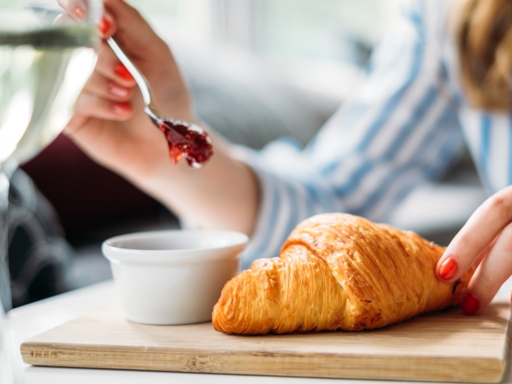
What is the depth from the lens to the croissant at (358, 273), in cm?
66.1
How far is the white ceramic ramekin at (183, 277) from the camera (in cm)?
68.4
